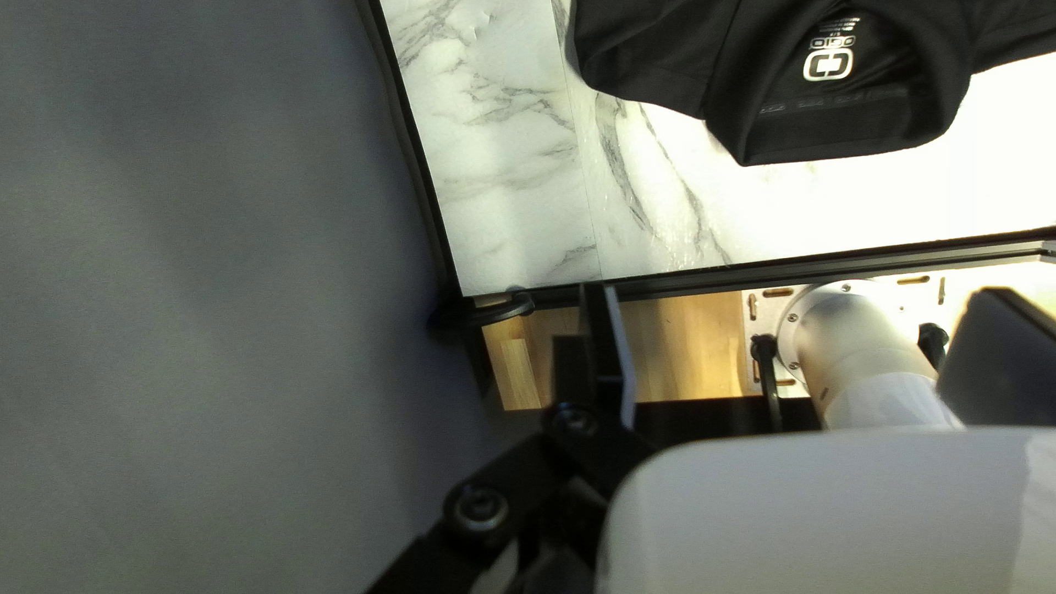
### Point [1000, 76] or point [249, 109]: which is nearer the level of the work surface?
point [1000, 76]

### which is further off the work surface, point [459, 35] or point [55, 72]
point [55, 72]

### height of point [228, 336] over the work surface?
292 mm

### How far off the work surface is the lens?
574 mm

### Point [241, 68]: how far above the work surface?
183 mm

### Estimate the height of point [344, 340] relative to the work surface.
184 mm

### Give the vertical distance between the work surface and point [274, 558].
339 mm

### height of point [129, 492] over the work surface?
394 mm

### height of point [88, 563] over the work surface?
427 mm

